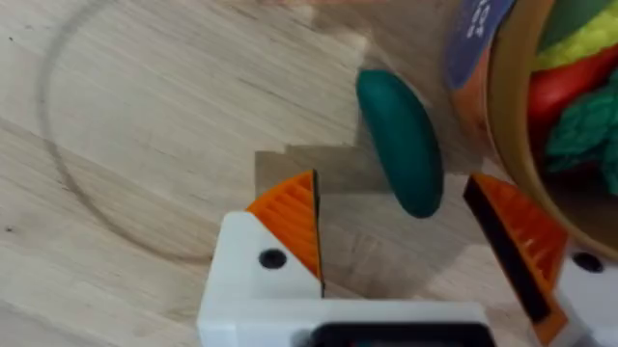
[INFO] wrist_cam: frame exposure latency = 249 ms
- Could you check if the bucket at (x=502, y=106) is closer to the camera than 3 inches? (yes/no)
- No
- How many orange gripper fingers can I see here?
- There are two orange gripper fingers.
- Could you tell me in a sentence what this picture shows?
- A gripper with orange-padded fingers is over a light wooden surface, with a dark green, elongated toy-like vegetable between its fingers and a round container of colourful items at the right.
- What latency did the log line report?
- The log line reported a latency of 249 ms.
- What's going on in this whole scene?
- A white and orange gripper reaches over a pale wooden surface where a smooth, dark green, elongated object lies. To the right is a round tub holding red, yellow and green pieces that look like toy food. A faint curved mark runs across the wood on the left.
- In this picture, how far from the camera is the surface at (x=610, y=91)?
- 4.8 inches
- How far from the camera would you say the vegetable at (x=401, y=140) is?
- 7.0 inches
